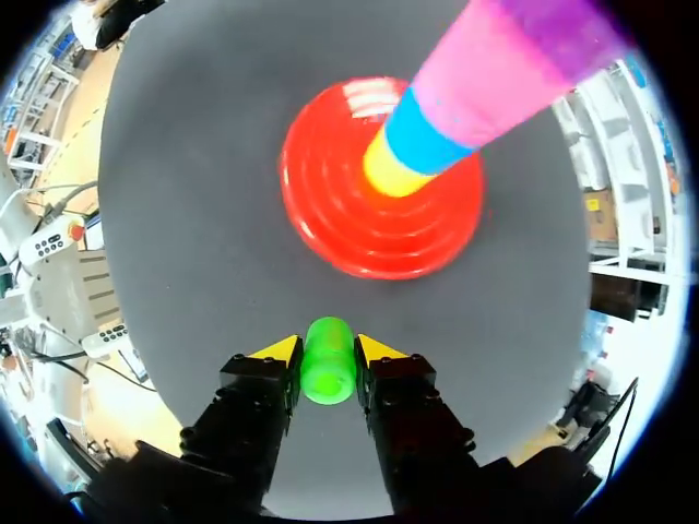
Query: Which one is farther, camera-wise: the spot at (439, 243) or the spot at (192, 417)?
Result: The spot at (192, 417) is the farther one.
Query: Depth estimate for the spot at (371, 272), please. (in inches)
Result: Around 6.3 in.
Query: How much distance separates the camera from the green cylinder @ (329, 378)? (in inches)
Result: Its depth is about 3.5 in.
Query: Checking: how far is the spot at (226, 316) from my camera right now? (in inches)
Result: Around 7.1 in.
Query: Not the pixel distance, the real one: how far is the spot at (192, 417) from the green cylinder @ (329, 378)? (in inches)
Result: approx 9.5 in
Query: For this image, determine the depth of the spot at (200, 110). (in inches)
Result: 6.6 in or so.
